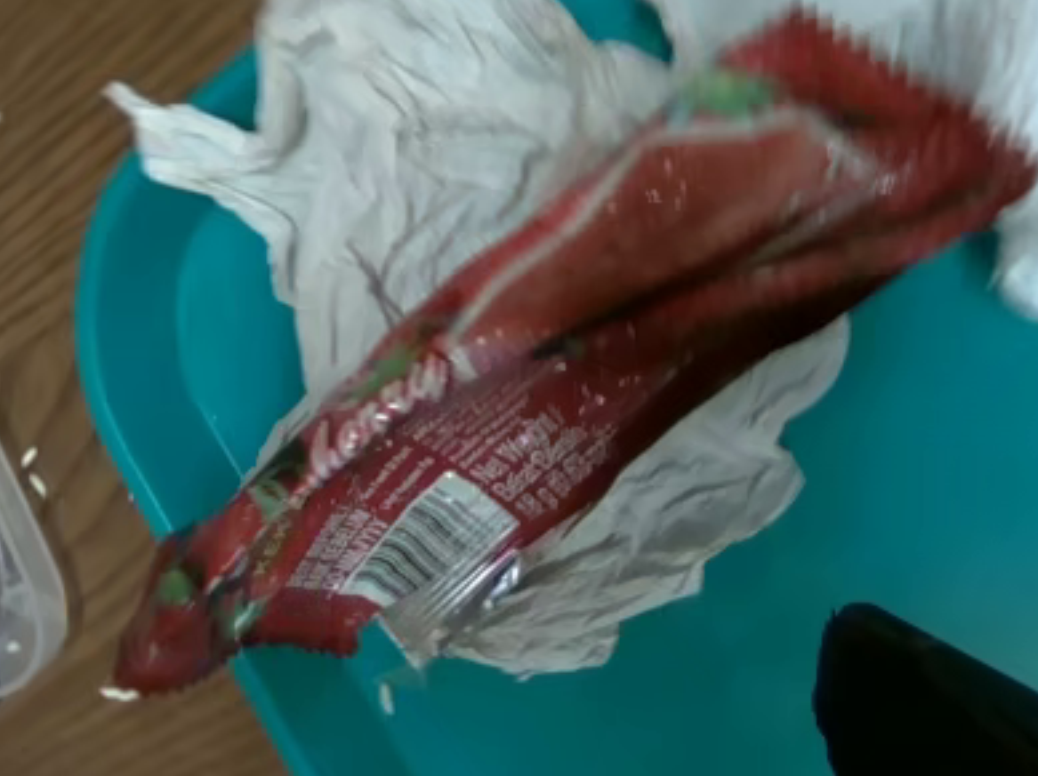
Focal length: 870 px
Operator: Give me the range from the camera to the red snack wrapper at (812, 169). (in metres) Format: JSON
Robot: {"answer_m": 0.109}
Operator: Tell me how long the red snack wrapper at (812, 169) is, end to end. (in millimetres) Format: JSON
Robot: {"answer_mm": 140}
